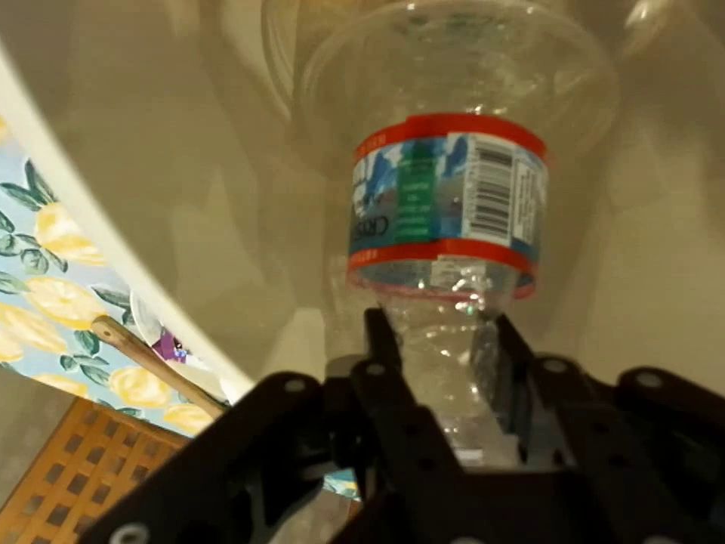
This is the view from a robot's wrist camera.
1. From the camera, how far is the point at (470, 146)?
15 cm
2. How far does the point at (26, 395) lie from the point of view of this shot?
139 cm
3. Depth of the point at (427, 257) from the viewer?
15 cm
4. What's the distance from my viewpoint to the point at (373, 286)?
16 cm
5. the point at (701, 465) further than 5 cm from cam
Yes
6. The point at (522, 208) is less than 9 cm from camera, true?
No
